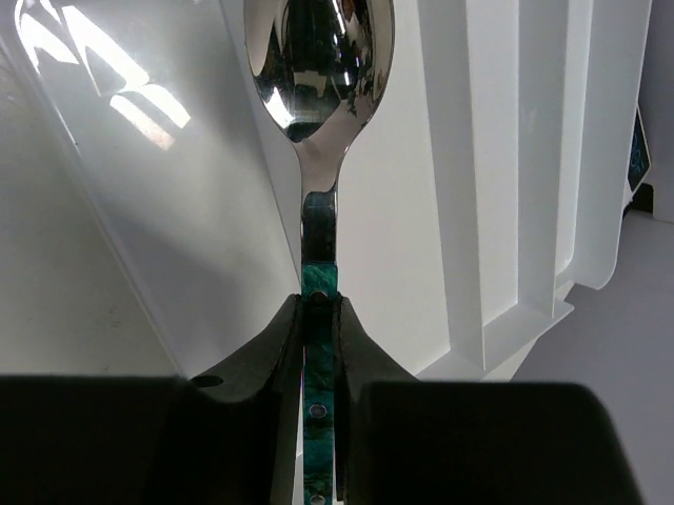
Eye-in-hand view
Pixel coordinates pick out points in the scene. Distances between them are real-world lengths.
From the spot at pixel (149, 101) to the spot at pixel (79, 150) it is 1.3 inches.
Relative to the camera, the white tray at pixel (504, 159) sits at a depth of 11.1 inches.
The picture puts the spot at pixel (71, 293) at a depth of 6.6 inches.
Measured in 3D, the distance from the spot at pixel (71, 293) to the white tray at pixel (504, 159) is 10.4 inches.
